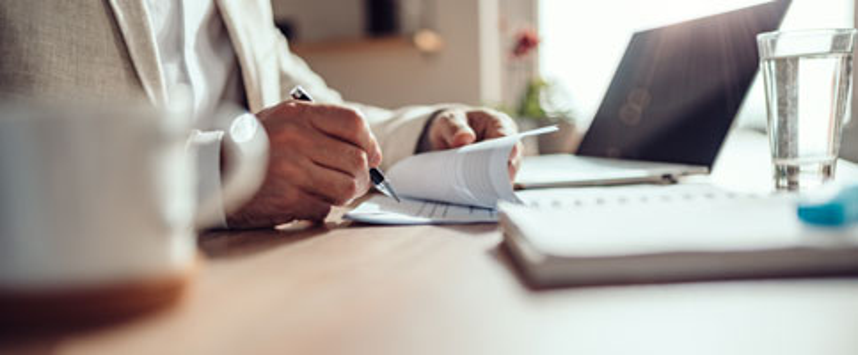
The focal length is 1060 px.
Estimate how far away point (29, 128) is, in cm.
48.2
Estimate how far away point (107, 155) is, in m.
0.486
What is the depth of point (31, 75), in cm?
87.4
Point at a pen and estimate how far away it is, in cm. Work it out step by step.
Position in the image: (373, 171)
Edges: (295, 87), (398, 201)
Size in the image = sqrt((398 - 295)^2 + (201 - 87)^2) = 154 px
True size ≈ 12.5 cm
Depth = focal length * true size / size in the image = 1060 * 12.5 / 154 = 86.0 cm
